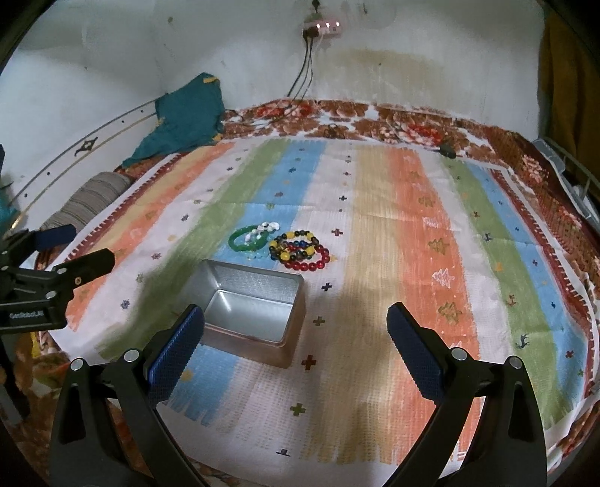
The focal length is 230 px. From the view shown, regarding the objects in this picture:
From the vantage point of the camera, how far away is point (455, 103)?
28.44 inches

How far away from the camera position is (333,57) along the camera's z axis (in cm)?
75.4

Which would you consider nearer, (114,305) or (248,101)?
(114,305)

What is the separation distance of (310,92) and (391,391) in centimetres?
111.9

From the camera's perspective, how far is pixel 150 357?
64 millimetres

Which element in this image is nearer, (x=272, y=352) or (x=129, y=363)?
(x=129, y=363)

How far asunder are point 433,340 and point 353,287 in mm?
246

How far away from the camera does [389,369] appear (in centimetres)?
22.6

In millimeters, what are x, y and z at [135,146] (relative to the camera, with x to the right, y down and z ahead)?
(-855, -515, 903)

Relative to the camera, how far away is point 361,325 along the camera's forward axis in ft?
0.897

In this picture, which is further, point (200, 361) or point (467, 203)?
point (467, 203)

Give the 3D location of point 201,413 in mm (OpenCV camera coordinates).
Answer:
(-105, 179, 181)

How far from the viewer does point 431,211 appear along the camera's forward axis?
43.1 centimetres

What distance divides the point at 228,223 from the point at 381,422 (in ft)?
1.383

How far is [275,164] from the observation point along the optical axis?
0.617 metres

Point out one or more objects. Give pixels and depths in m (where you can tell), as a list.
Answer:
- open silver metal tin (251,306): 0.305 m
- green bangle (247,241)
- floral bedspread (532,175)

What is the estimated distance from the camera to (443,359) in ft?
0.208

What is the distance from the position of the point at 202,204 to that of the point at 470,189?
0.698 metres
